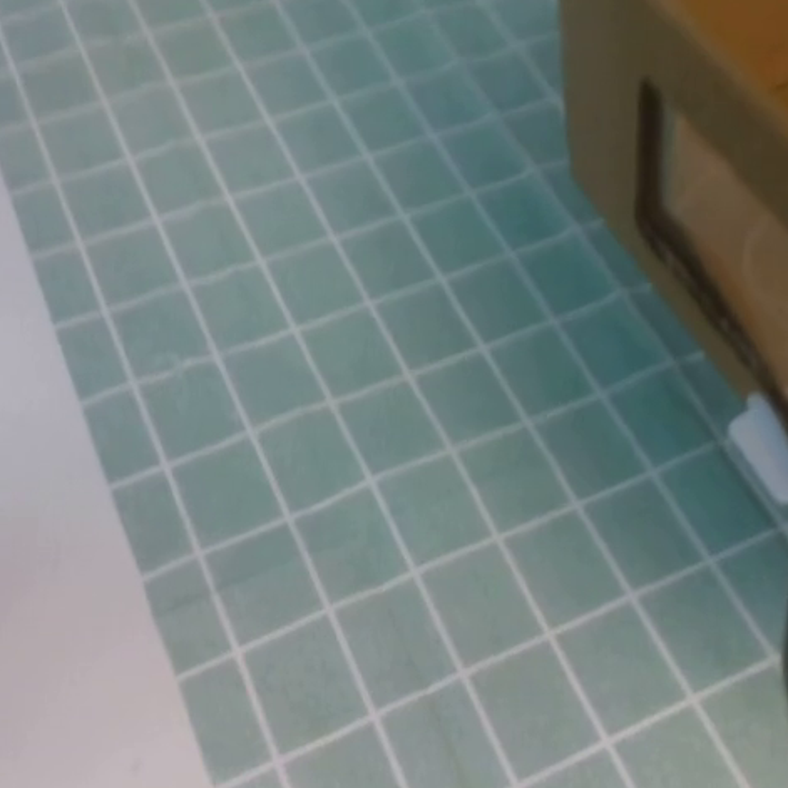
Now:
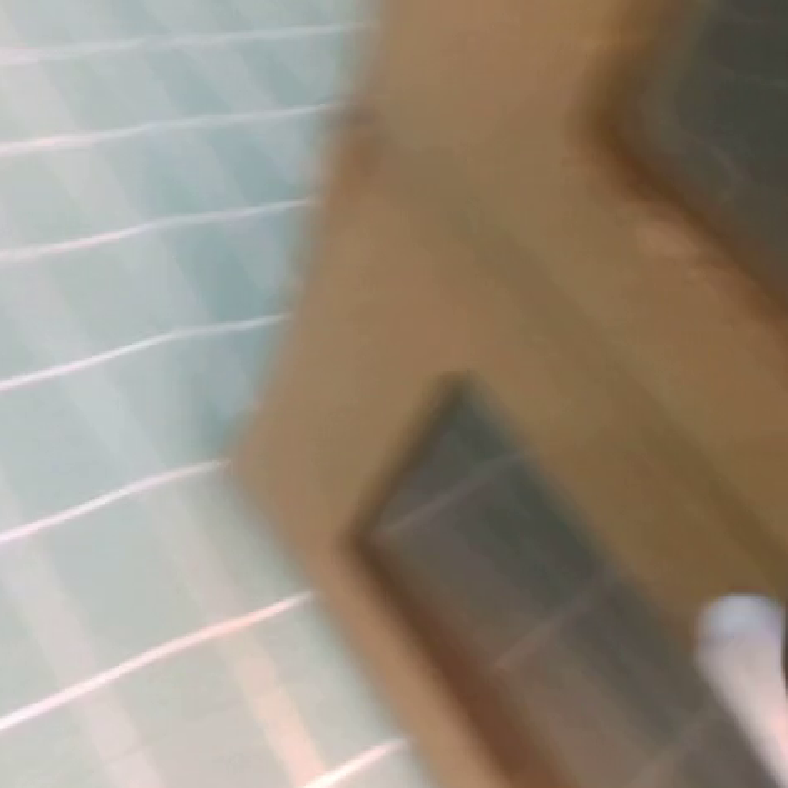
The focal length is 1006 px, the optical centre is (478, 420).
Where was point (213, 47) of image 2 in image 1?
out of view
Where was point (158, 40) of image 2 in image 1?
out of view
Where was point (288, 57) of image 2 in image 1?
out of view
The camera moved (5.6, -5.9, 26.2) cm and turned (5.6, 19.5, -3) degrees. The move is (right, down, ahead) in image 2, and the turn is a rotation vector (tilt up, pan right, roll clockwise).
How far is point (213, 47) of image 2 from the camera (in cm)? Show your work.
Same point in image 1: out of view, so can't triangulate
Estimated depth ≈ 44.2 cm
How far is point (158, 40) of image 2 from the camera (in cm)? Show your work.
Same point in image 1: out of view, so can't triangulate
Estimated depth ≈ 43.1 cm
